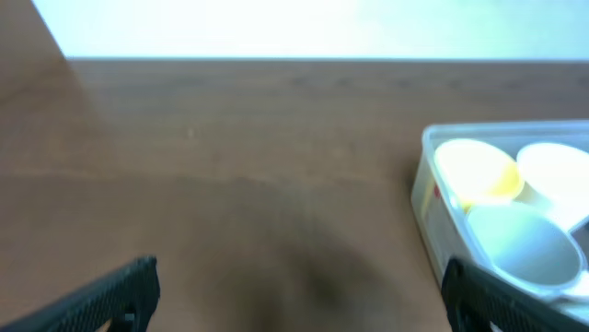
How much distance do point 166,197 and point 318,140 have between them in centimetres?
22.1

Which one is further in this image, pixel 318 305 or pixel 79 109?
pixel 79 109

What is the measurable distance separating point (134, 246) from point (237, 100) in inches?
11.53

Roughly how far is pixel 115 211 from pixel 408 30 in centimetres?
56.7

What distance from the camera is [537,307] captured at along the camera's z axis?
0.06m

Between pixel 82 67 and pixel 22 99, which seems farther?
pixel 82 67

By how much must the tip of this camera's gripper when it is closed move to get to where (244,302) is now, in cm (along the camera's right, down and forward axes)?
(-4.8, 9.4, 18.3)

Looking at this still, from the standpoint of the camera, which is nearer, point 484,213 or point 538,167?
point 484,213

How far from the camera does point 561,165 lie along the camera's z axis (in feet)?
0.89

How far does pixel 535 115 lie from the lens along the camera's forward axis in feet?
1.57

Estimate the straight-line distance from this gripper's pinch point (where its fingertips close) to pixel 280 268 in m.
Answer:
0.22

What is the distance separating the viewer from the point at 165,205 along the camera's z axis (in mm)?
361

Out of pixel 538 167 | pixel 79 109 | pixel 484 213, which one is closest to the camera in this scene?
pixel 484 213

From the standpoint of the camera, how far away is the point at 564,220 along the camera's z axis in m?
0.26

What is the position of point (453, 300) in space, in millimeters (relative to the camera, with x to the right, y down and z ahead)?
(46, 40, 88)

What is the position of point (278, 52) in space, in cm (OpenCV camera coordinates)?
(-3.8, -23.0, 60.2)

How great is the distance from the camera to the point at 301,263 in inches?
12.06

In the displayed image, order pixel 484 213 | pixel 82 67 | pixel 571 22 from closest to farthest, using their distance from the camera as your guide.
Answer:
1. pixel 484 213
2. pixel 571 22
3. pixel 82 67

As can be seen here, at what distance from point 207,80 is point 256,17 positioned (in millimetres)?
148

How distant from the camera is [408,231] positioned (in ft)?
1.09

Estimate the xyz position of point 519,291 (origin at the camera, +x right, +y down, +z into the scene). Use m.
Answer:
(0.052, 0.029, 0.069)

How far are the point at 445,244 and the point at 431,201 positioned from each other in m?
0.04

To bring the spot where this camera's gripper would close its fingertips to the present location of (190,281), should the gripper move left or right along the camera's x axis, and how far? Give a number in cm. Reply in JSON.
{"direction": "left", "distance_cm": 10.4}

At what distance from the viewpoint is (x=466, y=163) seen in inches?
11.24

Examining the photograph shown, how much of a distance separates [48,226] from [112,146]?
0.464ft

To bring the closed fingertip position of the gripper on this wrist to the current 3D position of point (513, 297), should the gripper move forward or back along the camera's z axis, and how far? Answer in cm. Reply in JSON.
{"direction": "back", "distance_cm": 2.9}

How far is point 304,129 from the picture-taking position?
1.515 feet
